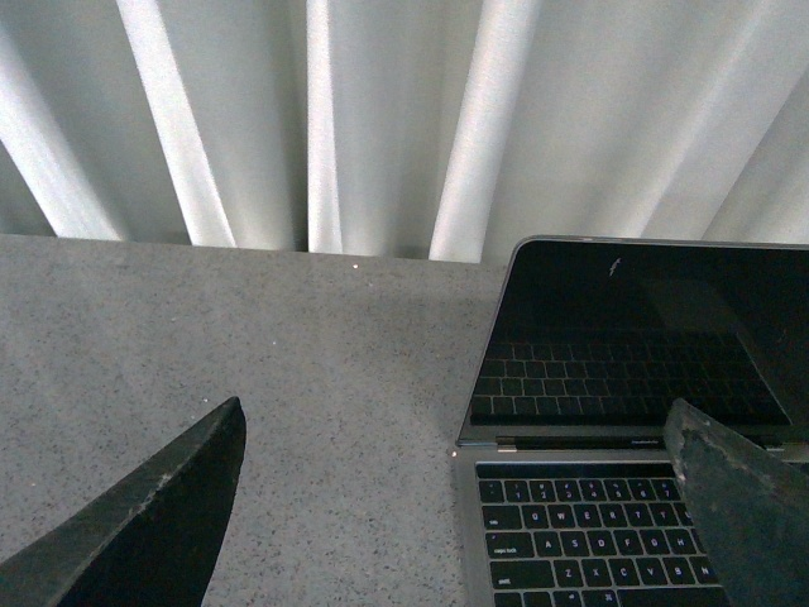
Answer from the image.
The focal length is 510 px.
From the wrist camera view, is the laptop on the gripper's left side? No
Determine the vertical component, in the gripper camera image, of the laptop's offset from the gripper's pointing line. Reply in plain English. That's 9.0 in down, gripper frame.
